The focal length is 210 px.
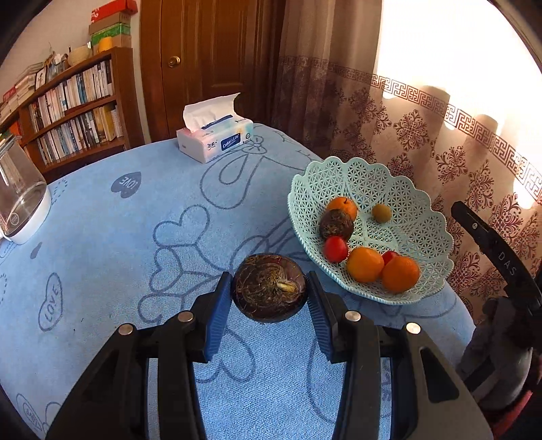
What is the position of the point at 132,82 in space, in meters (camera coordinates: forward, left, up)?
(0.779, 0.769, 0.791)

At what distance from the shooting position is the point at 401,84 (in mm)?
412

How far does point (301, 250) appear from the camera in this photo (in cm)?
23.3

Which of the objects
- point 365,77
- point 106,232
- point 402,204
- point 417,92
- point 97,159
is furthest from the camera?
point 97,159

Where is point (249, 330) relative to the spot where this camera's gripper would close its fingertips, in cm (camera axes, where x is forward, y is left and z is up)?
(3.7, 1.7, -6.0)

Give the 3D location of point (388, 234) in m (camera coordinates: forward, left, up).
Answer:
(0.256, -0.166, -0.015)

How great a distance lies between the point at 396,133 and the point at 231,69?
38.06 inches

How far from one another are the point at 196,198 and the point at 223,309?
214 millimetres

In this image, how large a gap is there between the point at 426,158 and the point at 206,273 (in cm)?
68.5

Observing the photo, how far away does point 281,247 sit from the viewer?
234 millimetres

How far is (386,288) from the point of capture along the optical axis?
0.177 meters

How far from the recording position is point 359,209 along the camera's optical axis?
28.3 centimetres

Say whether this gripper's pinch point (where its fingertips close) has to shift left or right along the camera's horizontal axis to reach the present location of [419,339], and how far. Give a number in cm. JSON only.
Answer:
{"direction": "right", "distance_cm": 5.8}

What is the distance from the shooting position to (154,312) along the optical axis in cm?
16.7

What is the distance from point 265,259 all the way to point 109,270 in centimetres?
20.2

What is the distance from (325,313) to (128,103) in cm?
126.3

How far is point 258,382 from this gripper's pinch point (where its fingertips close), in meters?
0.096

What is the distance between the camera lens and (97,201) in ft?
0.855

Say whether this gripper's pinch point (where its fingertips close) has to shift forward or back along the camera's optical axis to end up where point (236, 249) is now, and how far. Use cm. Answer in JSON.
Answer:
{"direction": "forward", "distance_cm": 9.6}

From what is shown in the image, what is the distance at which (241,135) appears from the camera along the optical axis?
0.376 metres

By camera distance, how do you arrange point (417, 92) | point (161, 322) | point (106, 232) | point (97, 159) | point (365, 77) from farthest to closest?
point (97, 159) > point (365, 77) > point (417, 92) > point (106, 232) > point (161, 322)

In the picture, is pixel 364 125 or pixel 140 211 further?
pixel 364 125

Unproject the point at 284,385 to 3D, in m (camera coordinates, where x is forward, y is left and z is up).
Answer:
(0.133, -0.013, -0.134)

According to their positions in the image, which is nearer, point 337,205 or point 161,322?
point 161,322

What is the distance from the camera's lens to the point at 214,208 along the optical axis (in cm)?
26.7

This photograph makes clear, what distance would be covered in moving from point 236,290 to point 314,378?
0.375 feet

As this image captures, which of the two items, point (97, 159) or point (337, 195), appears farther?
point (97, 159)
